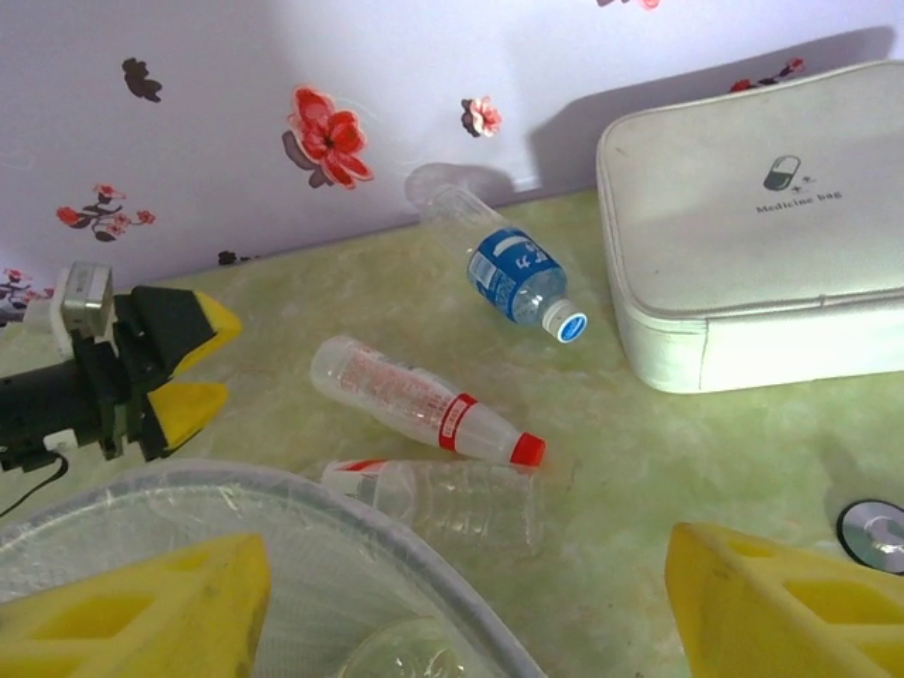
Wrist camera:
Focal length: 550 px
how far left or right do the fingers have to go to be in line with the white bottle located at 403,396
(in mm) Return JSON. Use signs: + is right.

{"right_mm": -43}

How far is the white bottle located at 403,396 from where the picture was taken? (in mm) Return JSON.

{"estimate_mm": 430}

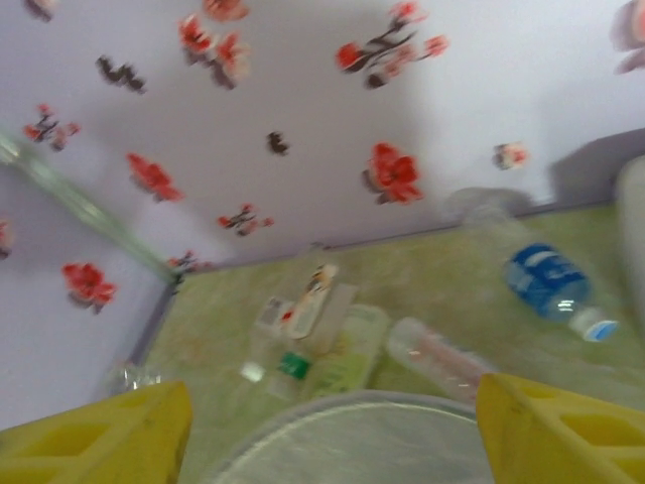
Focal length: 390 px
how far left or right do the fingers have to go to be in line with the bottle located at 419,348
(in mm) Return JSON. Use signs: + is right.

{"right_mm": 105}

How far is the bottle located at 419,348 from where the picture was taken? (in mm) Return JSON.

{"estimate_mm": 443}

